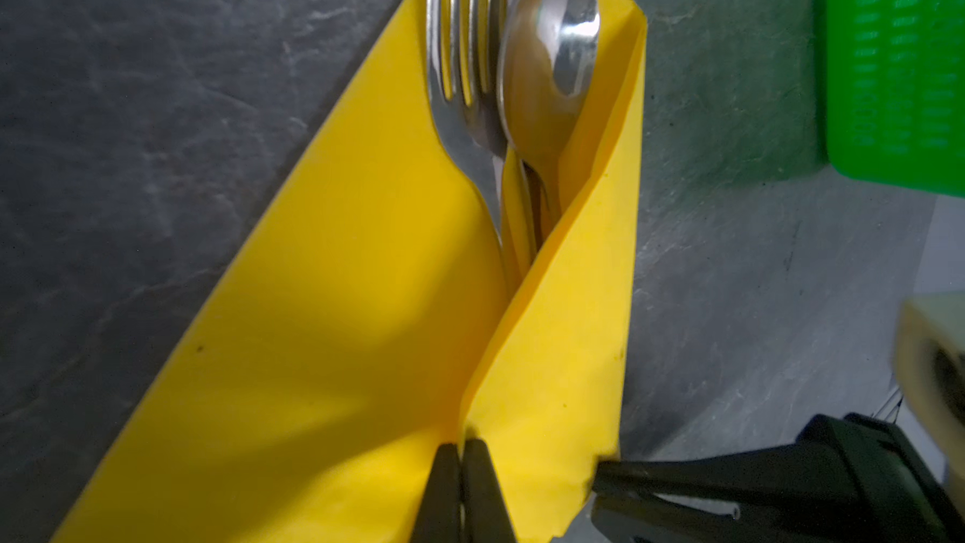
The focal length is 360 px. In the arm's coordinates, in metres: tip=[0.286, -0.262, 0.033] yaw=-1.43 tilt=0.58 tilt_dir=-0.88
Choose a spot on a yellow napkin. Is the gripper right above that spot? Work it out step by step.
Yellow napkin: pixel (363, 344)
Going straight down, the gripper lands at: (421, 428)
Error right in the image ≈ -0.016 m
Error up in the image ≈ 0.029 m
Image right, in the arm's axes = (cos(yaw), sin(yaw)) = (cos(-1.43), sin(-1.43)) = (0.140, -0.990)
Image up, in the arm's axes = (-sin(yaw), cos(yaw)) = (0.990, 0.140)
Move = error right × image right + error up × image up = -0.016 × (0.140, -0.990) + 0.029 × (0.990, 0.140) = (0.026, 0.020) m
New position = tip + move = (0.286, -0.262) + (0.026, 0.020) = (0.312, -0.242) m
Distance to move = √(0.026² + 0.020²) = 0.033 m
Lined up (within 0.02 m)? 0.033 ≥ 0.02, so no
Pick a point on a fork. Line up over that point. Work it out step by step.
Fork: pixel (463, 102)
Going straight down, the gripper lands at: (421, 428)
Error right in the image ≈ 0.012 m
Error up in the image ≈ 0.088 m
Image right, in the arm's axes = (cos(yaw), sin(yaw)) = (cos(-1.43), sin(-1.43)) = (0.140, -0.990)
Image up, in the arm's axes = (-sin(yaw), cos(yaw)) = (0.990, 0.140)
Move = error right × image right + error up × image up = 0.012 × (0.140, -0.990) + 0.088 × (0.990, 0.140) = (0.089, 0.000) m
New position = tip + move = (0.286, -0.262) + (0.089, 0.000) = (0.375, -0.262) m
Distance to move = √(0.089² + 0.000²) = 0.089 m
Lined up before moving (within 0.02 m)? 0.089 ≥ 0.02, so no
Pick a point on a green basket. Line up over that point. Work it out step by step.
Green basket: pixel (869, 70)
Going straight down, the gripper lands at: (421, 428)
Error right in the image ≈ 0.224 m
Error up in the image ≈ 0.120 m
Image right, in the arm's axes = (cos(yaw), sin(yaw)) = (cos(-1.43), sin(-1.43)) = (0.140, -0.990)
Image up, in the arm's axes = (-sin(yaw), cos(yaw)) = (0.990, 0.140)
Move = error right × image right + error up × image up = 0.224 × (0.140, -0.990) + 0.120 × (0.990, 0.140) = (0.150, -0.205) m
New position = tip + move = (0.286, -0.262) + (0.150, -0.205) = (0.436, -0.467) m
Distance to move = √(0.150² + (-0.205)²) = 0.254 m
Lined up before moving (within 0.02 m)? 0.254 ≥ 0.02, so no
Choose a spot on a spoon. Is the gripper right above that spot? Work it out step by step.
Spoon: pixel (550, 41)
Going straight down, the gripper lands at: (421, 428)
Error right in the image ≈ 0.026 m
Error up in the image ≈ 0.099 m
Image right, in the arm's axes = (cos(yaw), sin(yaw)) = (cos(-1.43), sin(-1.43)) = (0.140, -0.990)
Image up, in the arm's axes = (-sin(yaw), cos(yaw)) = (0.990, 0.140)
Move = error right × image right + error up × image up = 0.026 × (0.140, -0.990) + 0.099 × (0.990, 0.140) = (0.102, -0.012) m
New position = tip + move = (0.286, -0.262) + (0.102, -0.012) = (0.388, -0.274) m
Distance to move = √(0.102² + (-0.012)²) = 0.103 m
Lined up (within 0.02 m)? 0.103 ≥ 0.02, so no
